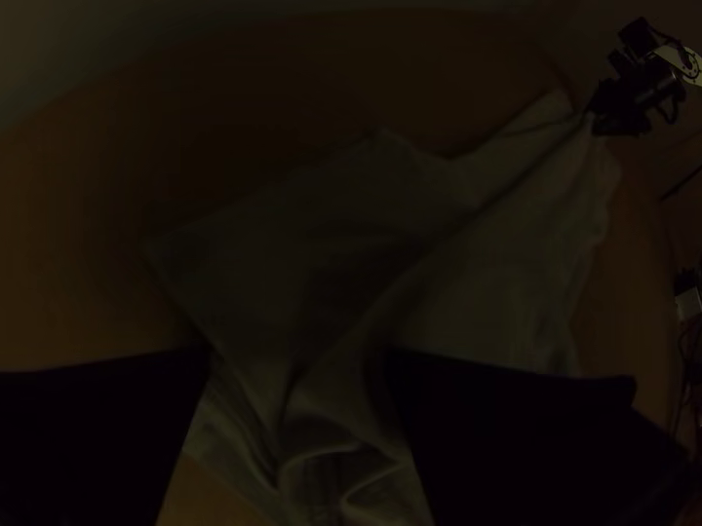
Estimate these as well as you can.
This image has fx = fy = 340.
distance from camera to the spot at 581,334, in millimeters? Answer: Roughly 240mm from the viewpoint.
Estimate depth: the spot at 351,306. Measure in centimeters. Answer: About 16.1cm from the camera.
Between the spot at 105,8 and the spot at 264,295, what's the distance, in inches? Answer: ~10.5in
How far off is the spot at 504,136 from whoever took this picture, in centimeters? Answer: Around 30.6cm.
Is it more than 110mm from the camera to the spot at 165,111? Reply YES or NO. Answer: YES
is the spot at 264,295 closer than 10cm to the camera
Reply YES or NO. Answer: NO
